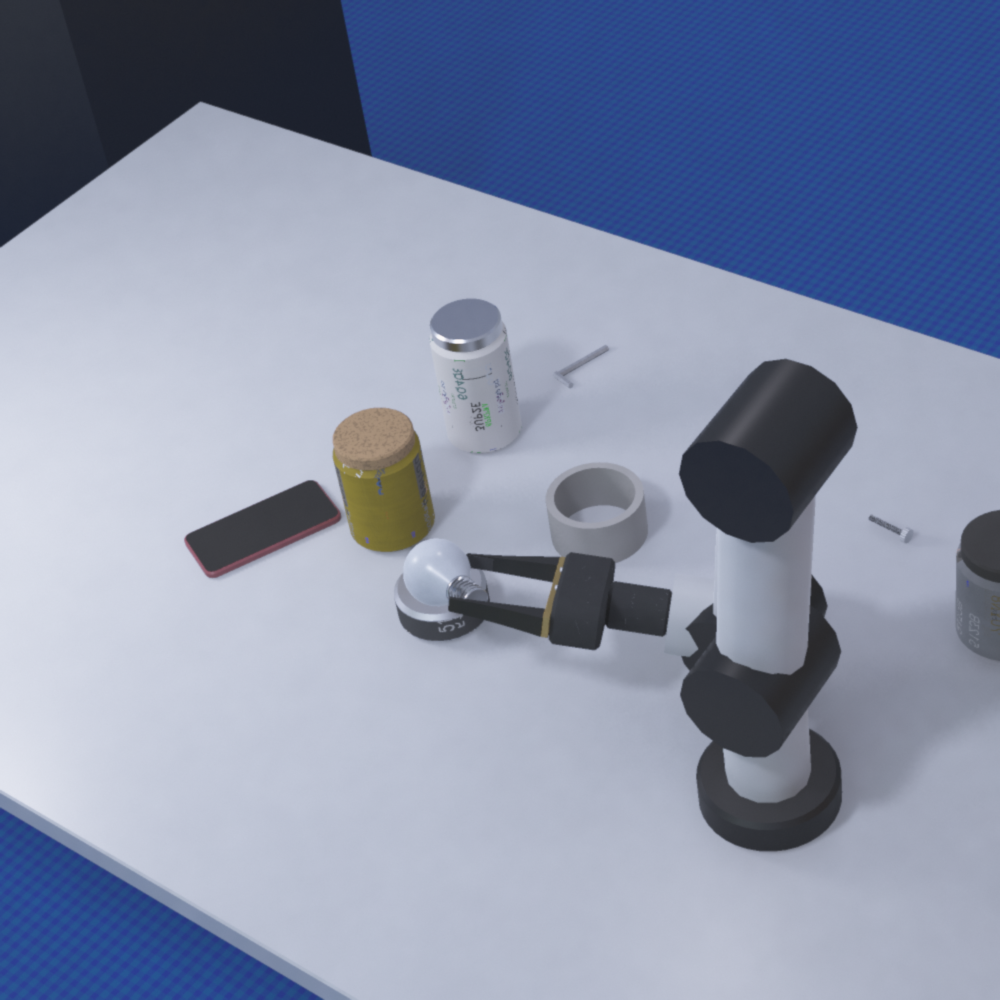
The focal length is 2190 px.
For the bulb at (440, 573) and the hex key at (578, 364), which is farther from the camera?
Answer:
The hex key
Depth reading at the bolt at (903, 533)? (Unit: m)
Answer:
Roughly 1.98 meters
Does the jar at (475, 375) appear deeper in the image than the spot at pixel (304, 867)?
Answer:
Yes
